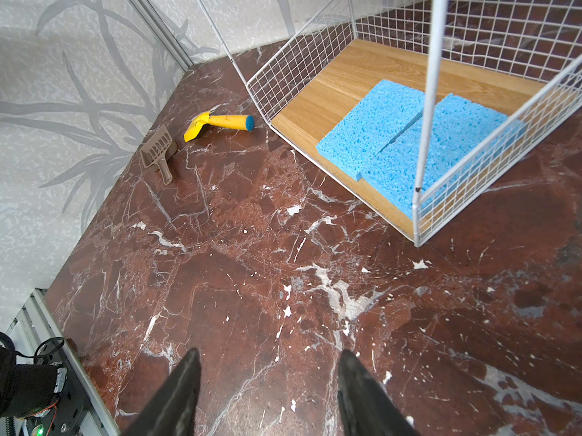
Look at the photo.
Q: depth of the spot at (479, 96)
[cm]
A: Estimated at 29.0 centimetres.
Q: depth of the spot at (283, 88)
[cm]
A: Estimated at 46.8 centimetres.
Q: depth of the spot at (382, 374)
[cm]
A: Estimated at 22.5 centimetres.
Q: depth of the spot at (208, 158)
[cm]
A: Estimated at 47.5 centimetres.
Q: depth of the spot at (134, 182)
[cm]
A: Estimated at 56.7 centimetres.
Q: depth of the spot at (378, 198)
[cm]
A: Estimated at 28.2 centimetres.
